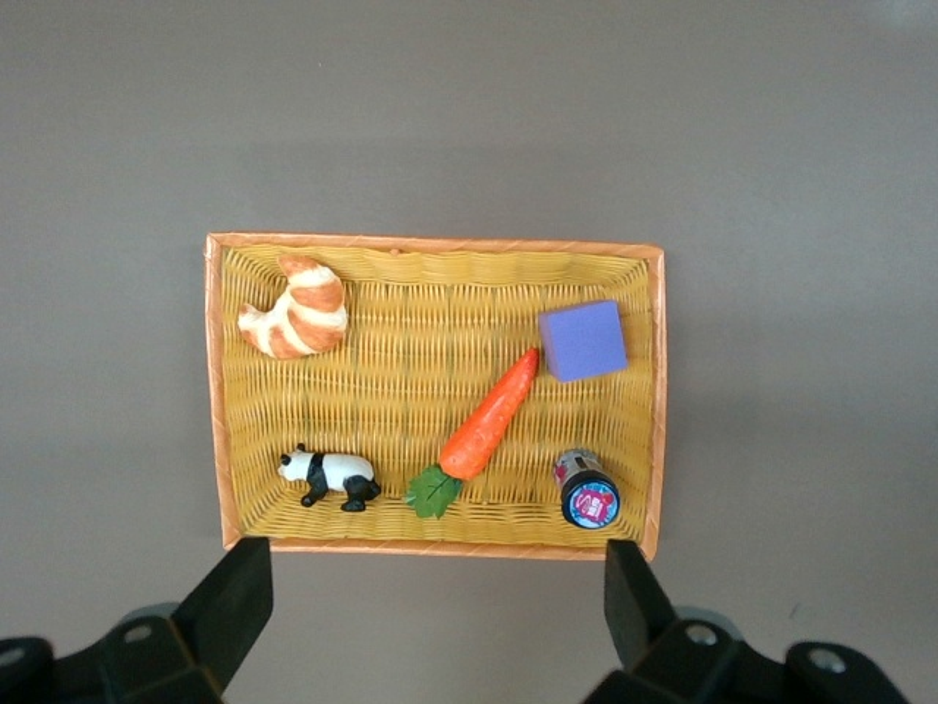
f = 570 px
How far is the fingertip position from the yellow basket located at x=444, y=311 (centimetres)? It's 39.8 cm.
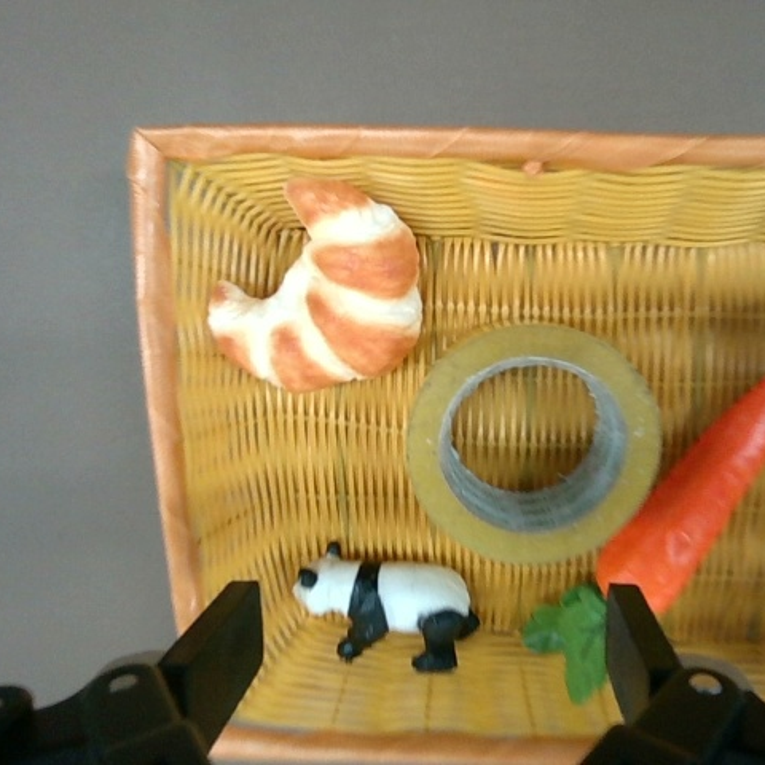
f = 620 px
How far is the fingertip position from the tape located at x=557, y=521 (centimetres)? It's 13.5 cm.
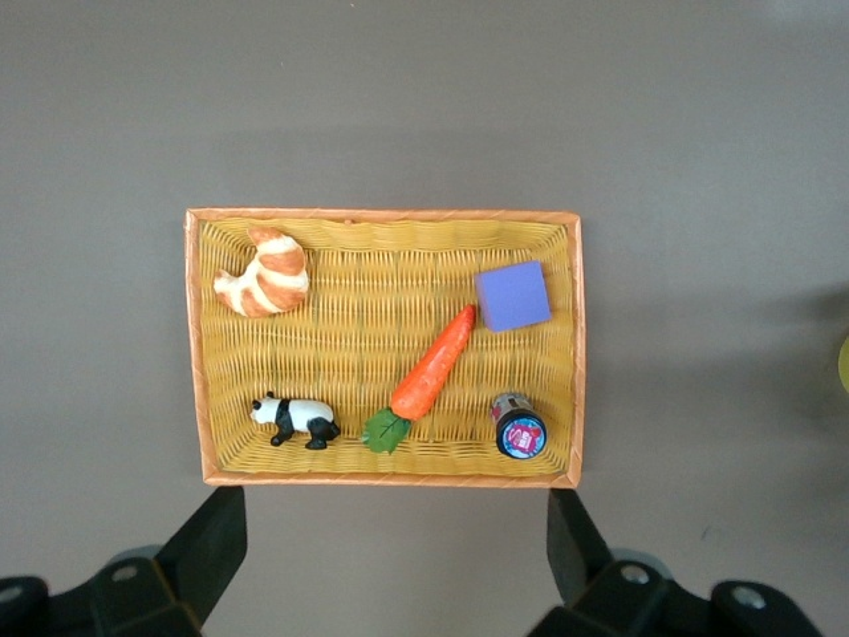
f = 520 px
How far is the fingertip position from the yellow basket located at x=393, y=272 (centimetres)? It's 42.5 cm.
